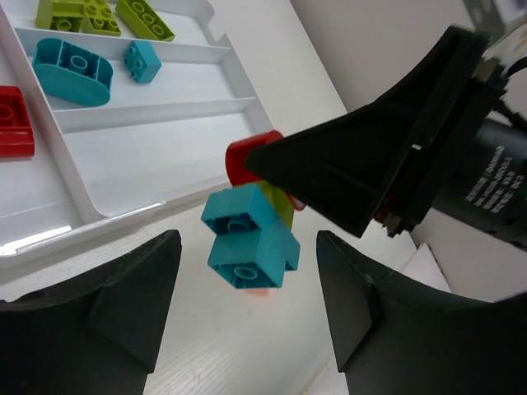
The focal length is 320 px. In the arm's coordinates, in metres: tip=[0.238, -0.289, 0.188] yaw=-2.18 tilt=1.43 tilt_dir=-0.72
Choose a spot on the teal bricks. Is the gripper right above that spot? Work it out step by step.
Teal bricks: pixel (252, 247)
Spot straight below the gripper: (215, 256)
Offset right in the image ≈ 0.013 m
Offset up in the image ≈ 0.003 m
Image right, in the arm's axes = (cos(yaw), sin(yaw)) = (cos(-2.18), sin(-2.18)) = (-0.572, -0.820)
Image up, in the arm's axes = (-sin(yaw), cos(yaw)) = (0.820, -0.572)
Move = offset right · image right + offset up · image up = 0.013 · (-0.572, -0.820) + 0.003 · (0.820, -0.572) = (-0.005, -0.012) m
Goal = tip + move = (0.238, -0.289) + (-0.005, -0.012) = (0.233, -0.301) m
Length of the move = √((-0.005)² + (-0.012)²) = 0.013 m
Lined up (within 0.02 m)? 0.013 < 0.02, so yes
